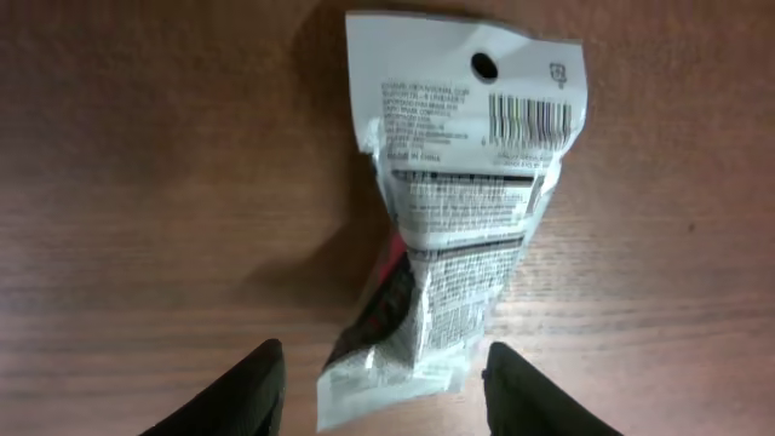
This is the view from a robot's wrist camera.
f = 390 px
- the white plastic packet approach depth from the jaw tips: 1.4 inches
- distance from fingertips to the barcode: 2.9 inches
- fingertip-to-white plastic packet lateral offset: right by 0.9 inches
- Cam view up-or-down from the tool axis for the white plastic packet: up
